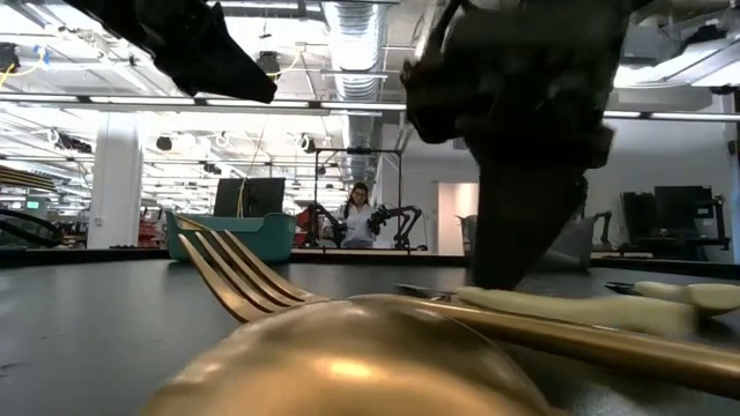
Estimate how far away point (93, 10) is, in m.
0.29
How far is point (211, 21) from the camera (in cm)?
29.4
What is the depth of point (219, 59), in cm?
31.7
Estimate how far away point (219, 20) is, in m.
0.30
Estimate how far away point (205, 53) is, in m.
0.31
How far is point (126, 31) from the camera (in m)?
0.31
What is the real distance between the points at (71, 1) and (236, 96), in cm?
13.9
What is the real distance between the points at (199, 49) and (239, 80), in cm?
3.8
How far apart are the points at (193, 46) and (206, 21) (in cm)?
2.3
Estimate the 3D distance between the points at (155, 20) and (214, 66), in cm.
6.9
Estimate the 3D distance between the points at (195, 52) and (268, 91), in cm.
6.5
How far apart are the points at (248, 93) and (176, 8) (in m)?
0.12
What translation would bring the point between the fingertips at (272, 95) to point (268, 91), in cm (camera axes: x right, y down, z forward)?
0.2, 0.3, -2.0
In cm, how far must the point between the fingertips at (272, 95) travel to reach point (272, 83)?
2.0
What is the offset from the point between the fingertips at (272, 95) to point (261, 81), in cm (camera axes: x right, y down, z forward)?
-0.3, -0.5, -2.5
